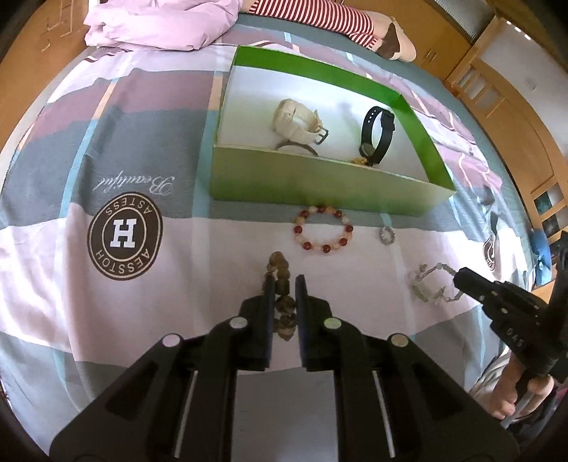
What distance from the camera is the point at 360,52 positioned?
0.58 metres

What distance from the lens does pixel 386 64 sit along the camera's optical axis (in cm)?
61.2

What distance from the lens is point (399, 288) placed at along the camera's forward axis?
21.0cm

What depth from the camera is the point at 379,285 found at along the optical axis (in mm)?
204

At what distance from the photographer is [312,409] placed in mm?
137

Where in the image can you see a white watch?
(298, 120)

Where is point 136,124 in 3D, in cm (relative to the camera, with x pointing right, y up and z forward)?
(-18.1, 12.3, 20.1)

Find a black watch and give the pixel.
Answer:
(376,137)

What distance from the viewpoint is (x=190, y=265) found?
16.3 centimetres

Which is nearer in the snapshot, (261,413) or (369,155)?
(261,413)

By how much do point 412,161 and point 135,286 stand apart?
0.37 m

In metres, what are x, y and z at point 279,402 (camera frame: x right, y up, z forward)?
(-0.003, -0.143, 0.135)

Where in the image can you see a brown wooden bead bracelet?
(280, 273)

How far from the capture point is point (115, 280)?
0.449 ft

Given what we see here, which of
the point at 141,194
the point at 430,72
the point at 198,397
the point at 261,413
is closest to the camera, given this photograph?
the point at 198,397

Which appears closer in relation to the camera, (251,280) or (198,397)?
(198,397)

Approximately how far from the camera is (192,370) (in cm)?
5.9

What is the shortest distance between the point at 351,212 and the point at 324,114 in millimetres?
165

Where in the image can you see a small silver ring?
[386, 235]

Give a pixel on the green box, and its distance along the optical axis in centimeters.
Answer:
(319,185), 18.5 centimeters

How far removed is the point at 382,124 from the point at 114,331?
1.185 feet

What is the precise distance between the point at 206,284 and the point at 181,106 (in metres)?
0.23
